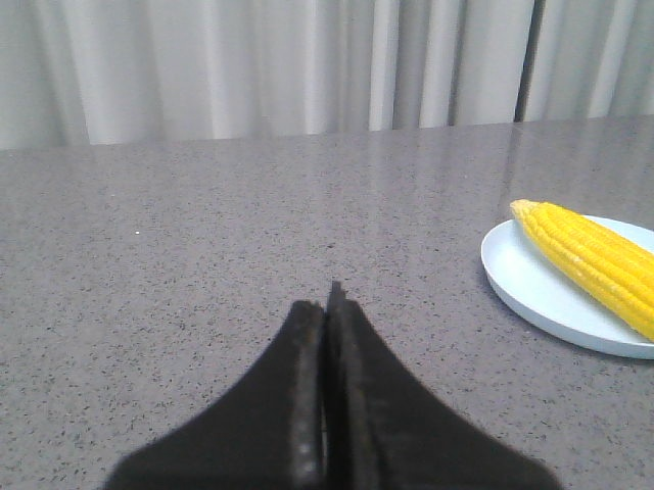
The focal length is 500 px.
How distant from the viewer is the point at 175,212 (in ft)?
1.747

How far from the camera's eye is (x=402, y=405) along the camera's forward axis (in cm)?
7.5

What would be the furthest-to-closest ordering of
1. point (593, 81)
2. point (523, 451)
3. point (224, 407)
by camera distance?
point (593, 81), point (523, 451), point (224, 407)

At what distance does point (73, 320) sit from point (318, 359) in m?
0.342

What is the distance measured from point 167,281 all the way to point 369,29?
1.622ft

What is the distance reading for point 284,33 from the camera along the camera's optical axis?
725 mm

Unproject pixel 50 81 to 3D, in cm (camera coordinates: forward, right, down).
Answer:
(70.5, -38.7, -19.7)

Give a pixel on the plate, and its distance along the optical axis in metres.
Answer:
(531,291), 0.396 metres

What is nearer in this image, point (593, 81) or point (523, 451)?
point (523, 451)

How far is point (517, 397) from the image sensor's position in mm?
307

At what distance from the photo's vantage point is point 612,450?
27.4 centimetres

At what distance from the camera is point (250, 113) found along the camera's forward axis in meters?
0.764

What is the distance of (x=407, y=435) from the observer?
0.067 metres

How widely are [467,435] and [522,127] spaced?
80.2 centimetres

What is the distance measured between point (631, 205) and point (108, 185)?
588 mm

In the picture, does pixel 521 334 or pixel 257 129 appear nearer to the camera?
pixel 521 334

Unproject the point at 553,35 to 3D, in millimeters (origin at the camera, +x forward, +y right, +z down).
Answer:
(776, 346, -288)

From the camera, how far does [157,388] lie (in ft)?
1.032
